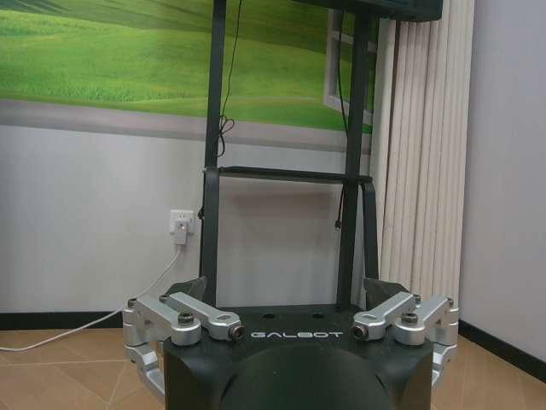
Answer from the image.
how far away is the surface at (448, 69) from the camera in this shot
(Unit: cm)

124.9 cm

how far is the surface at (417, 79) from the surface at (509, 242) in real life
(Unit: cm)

66.3 cm

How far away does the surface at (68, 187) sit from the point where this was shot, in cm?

113.9 cm

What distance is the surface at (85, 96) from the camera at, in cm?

113.0 cm

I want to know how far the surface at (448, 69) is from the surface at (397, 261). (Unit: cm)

74.9 cm

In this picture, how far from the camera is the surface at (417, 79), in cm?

123.2 cm

